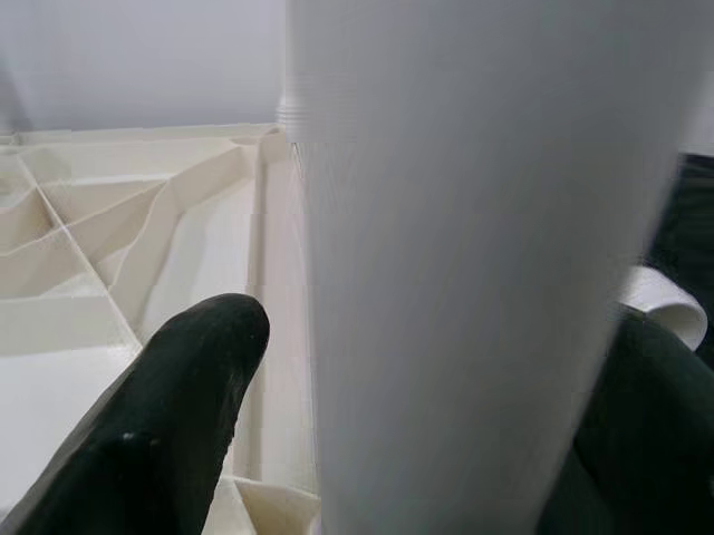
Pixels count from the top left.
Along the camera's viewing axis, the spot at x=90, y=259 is 0.313 meters out.
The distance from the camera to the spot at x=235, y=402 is 0.078 meters.
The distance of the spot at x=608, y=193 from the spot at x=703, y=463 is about 0.039 meters.
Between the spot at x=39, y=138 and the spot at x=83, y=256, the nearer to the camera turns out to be the spot at x=83, y=256.
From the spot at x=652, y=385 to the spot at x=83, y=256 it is 0.341 meters.
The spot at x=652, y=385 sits 0.065 meters from the camera.
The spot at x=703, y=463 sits 0.060 meters from the camera.
